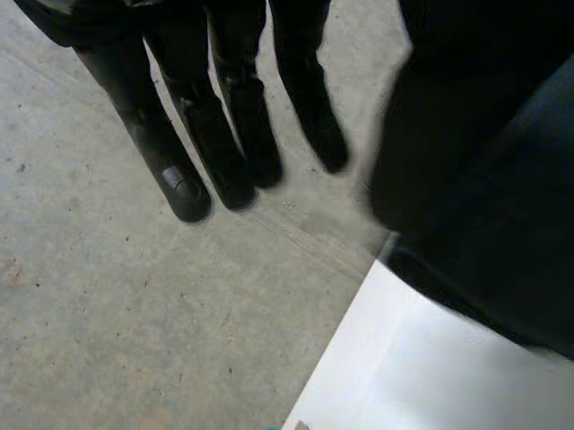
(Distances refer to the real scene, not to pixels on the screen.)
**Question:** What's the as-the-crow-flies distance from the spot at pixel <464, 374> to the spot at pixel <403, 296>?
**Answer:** 0.147 m

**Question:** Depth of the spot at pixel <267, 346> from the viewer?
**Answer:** 0.491 m

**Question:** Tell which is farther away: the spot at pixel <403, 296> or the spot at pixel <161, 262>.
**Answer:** the spot at pixel <161, 262>

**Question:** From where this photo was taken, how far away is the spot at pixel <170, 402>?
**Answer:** 0.458 m

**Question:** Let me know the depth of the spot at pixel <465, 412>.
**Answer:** 0.211 m

